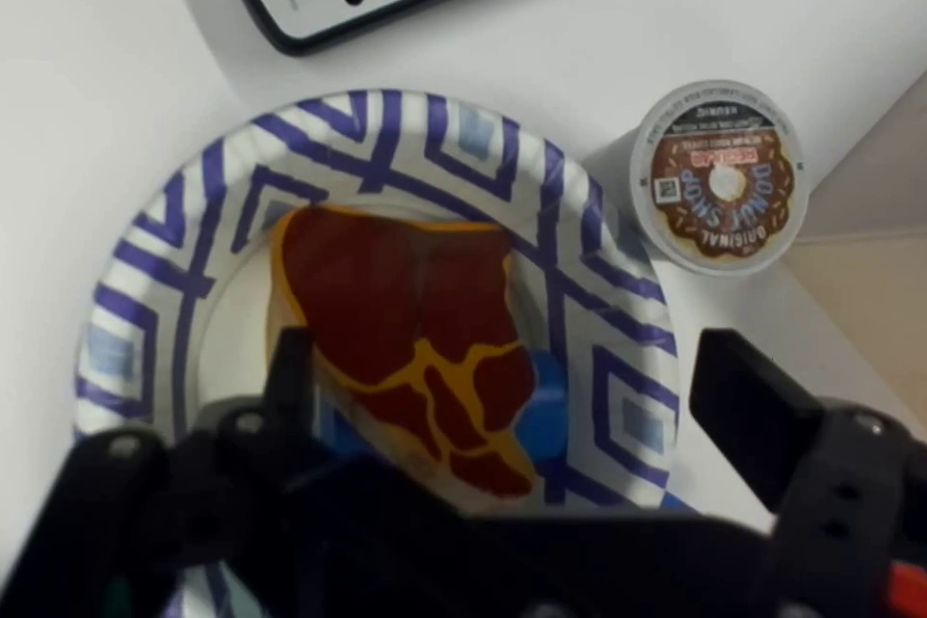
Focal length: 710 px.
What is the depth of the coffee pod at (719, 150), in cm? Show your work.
Actual size ≈ 5.0 cm
Edges: (719, 81), (719, 275)
Size in the image = 275 − 81 = 194 px
Depth = focal length × actual size / size in the image = 710 × 5.0 / 194 = 18.3 cm
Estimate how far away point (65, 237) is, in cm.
19.8
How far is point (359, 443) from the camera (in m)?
0.173
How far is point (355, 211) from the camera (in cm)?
20.2
